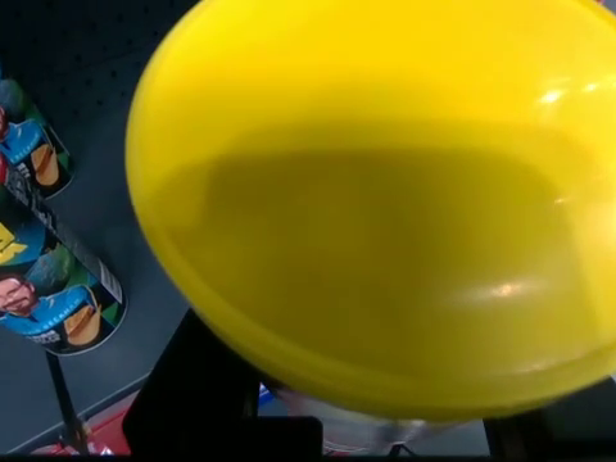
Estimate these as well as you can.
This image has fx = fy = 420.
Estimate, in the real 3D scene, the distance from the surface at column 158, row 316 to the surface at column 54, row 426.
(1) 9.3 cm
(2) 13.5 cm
(1) 9.3 cm
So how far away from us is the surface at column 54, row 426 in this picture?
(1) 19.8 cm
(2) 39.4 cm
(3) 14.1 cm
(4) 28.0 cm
(4) 28.0 cm
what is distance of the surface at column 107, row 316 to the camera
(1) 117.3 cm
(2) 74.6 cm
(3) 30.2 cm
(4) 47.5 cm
(3) 30.2 cm
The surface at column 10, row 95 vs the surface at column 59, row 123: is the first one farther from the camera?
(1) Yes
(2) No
(2) No
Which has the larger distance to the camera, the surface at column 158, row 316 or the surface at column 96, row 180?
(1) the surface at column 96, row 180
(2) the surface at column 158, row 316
(1) the surface at column 96, row 180
